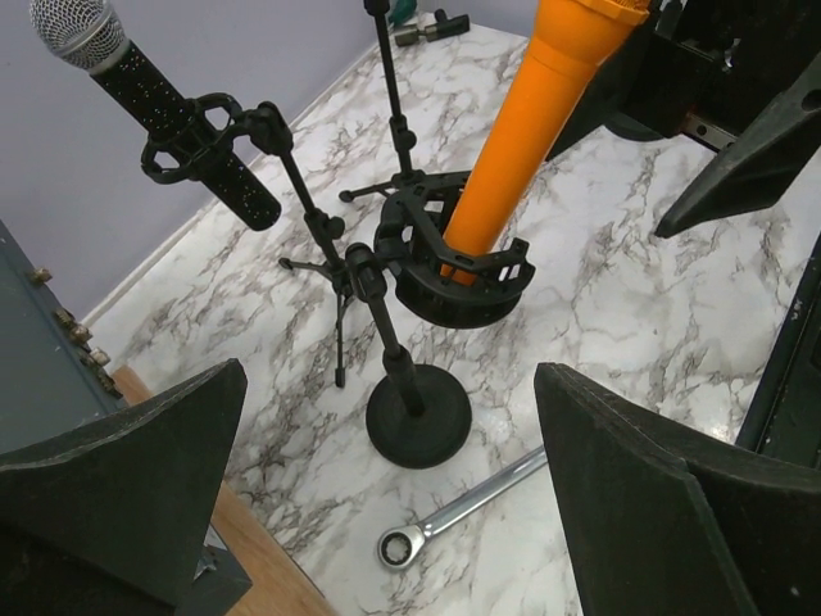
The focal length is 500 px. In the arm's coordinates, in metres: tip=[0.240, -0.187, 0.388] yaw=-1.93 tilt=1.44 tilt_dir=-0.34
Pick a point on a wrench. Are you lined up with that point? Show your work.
Wrench: pixel (400, 546)
Spot straight below the gripper: (463, 550)
Gap right in the picture ≈ -0.057 m
Gap up in the picture ≈ 0.005 m
Picture right, in the arm's axes = (cos(yaw), sin(yaw)) = (cos(-1.93), sin(-1.93)) = (-0.352, -0.936)
Picture up, in the arm's axes = (-sin(yaw), cos(yaw)) = (0.936, -0.352)
Move = gap right × picture right + gap up × picture up = -0.057 × (-0.352, -0.936) + 0.005 × (0.936, -0.352) = (0.025, 0.052) m
New position = tip + move = (0.240, -0.187) + (0.025, 0.052) = (0.265, -0.135) m
Distance to move = √(0.025² + 0.052²) = 0.058 m
Lined up (within 0.02 m)? 0.058 ≥ 0.02, so no
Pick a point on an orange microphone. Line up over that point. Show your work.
Orange microphone: pixel (577, 32)
Spot straight below the gripper: (463, 550)
Gap right in the picture ≈ 0.082 m
Gap up in the picture ≈ 0.161 m
Picture right, in the arm's axes = (cos(yaw), sin(yaw)) = (cos(-1.93), sin(-1.93)) = (-0.352, -0.936)
Picture up, in the arm's axes = (-sin(yaw), cos(yaw)) = (0.936, -0.352)
Move = gap right × picture right + gap up × picture up = 0.082 × (-0.352, -0.936) + 0.161 × (0.936, -0.352) = (0.122, -0.133) m
New position = tip + move = (0.240, -0.187) + (0.122, -0.133) = (0.362, -0.320) m
Distance to move = √(0.122² + (-0.133)²) = 0.180 m
Lined up already (within 0.02 m)? 0.180 ≥ 0.02, so no
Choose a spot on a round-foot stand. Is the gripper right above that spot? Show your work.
Round-foot stand: pixel (429, 439)
Spot straight below the gripper: (463, 550)
Gap right in the picture ≈ -0.028 m
Gap up in the picture ≈ 0.100 m
Picture right, in the arm's axes = (cos(yaw), sin(yaw)) = (cos(-1.93), sin(-1.93)) = (-0.352, -0.936)
Picture up, in the arm's axes = (-sin(yaw), cos(yaw)) = (0.936, -0.352)
Move = gap right × picture right + gap up × picture up = -0.028 × (-0.352, -0.936) + 0.100 × (0.936, -0.352) = (0.103, -0.009) m
New position = tip + move = (0.240, -0.187) + (0.103, -0.009) = (0.343, -0.196) m
Distance to move = √(0.103² + (-0.009)²) = 0.103 m
Lined up (within 0.02 m)? 0.103 ≥ 0.02, so no
